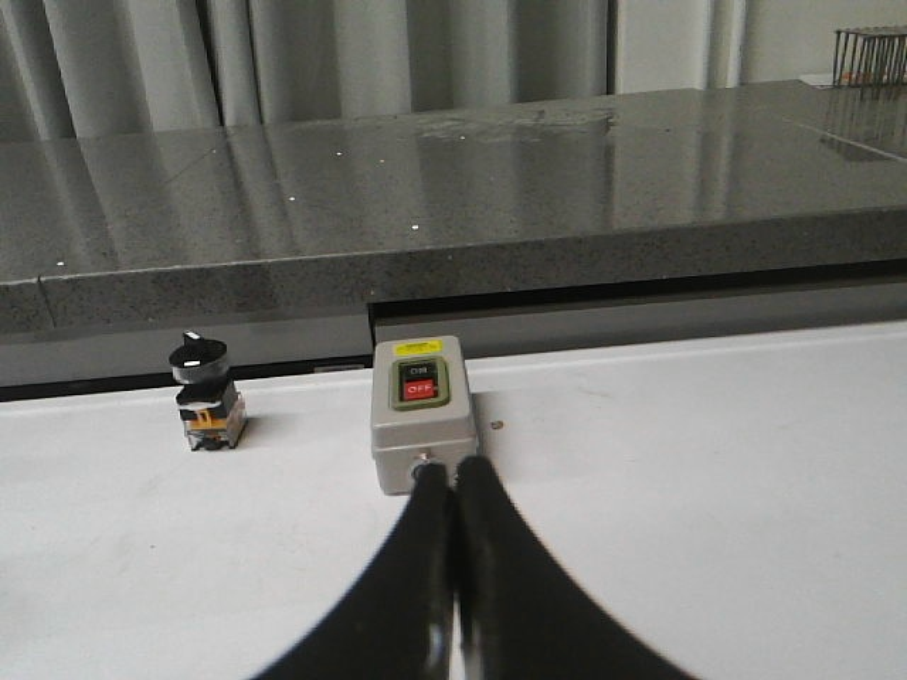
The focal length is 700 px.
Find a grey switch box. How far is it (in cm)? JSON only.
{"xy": [423, 421], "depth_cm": 38.1}
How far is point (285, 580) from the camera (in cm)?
35.1
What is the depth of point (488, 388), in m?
0.500
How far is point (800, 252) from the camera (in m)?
0.507
